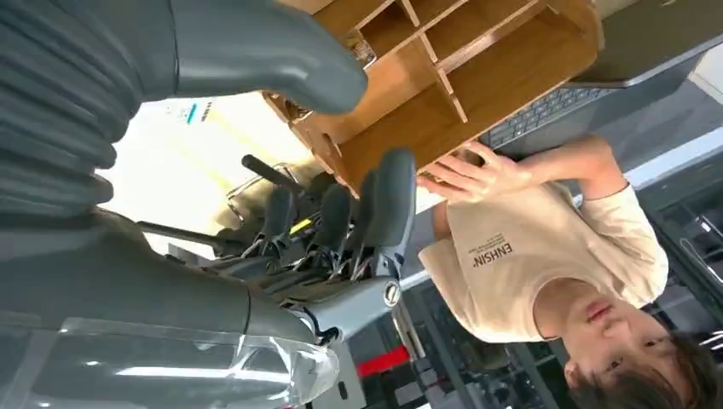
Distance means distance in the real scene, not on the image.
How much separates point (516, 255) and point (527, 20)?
0.605 m

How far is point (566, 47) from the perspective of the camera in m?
0.258

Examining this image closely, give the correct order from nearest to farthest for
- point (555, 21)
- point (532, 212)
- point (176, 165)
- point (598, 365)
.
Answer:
point (555, 21) < point (176, 165) < point (598, 365) < point (532, 212)

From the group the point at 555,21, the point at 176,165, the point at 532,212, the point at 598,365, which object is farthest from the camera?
the point at 532,212

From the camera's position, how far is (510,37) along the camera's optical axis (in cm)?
28.1

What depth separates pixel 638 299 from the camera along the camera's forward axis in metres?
0.708

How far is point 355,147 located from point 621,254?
0.651 meters

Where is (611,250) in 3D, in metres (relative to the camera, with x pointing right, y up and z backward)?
(0.483, -0.083, -0.708)

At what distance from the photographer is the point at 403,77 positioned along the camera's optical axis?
28.9 centimetres

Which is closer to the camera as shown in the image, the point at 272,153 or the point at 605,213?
the point at 272,153

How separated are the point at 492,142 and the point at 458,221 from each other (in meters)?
0.384

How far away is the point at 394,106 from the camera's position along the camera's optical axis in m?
0.306

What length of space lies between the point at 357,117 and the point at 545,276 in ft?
2.000

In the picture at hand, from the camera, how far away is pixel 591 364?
0.574 meters

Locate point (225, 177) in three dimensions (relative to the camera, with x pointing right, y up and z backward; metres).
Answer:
(-0.158, 0.034, -0.425)

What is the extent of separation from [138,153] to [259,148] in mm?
116

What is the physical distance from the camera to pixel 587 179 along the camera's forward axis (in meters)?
0.669

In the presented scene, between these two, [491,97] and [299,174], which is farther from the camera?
[299,174]

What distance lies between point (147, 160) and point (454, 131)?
0.974 feet

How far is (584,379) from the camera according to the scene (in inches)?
22.56

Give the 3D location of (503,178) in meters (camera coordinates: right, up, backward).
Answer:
(0.212, 0.043, -0.554)

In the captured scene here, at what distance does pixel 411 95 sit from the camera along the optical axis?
0.992ft
